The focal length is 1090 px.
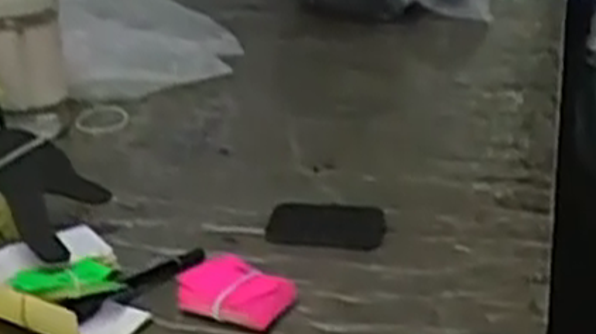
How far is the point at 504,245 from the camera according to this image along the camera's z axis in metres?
0.805

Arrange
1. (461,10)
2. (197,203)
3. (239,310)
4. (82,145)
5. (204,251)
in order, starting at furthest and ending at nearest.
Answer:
(461,10) > (82,145) > (197,203) > (204,251) > (239,310)

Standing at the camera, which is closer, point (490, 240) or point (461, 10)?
point (490, 240)

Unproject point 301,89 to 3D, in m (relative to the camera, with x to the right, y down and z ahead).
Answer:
(0.004, -0.082, 1.173)

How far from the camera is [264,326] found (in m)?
0.710

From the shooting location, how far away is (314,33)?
1288 millimetres

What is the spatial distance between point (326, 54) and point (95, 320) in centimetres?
60.6

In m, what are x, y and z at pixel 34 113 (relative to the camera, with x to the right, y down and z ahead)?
(-0.235, -0.048, 0.975)

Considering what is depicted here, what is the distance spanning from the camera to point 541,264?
784 mm

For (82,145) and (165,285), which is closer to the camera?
(165,285)

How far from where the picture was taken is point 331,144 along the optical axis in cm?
97.2

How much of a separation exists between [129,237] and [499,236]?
279 mm

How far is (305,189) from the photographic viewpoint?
90.8cm

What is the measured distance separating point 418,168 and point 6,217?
350 millimetres

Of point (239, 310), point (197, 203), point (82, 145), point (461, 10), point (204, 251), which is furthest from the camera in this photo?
point (461, 10)

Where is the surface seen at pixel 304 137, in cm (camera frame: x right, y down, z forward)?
(0.6, -2.7, 100.7)

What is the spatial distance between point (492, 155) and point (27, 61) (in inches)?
16.69

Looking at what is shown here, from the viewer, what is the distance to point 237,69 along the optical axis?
119.1 centimetres

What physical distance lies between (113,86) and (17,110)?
15.2 cm

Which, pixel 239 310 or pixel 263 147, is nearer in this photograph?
pixel 239 310

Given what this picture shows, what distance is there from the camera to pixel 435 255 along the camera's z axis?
0.794 meters

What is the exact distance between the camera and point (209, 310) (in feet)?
2.377

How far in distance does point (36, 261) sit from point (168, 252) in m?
0.111
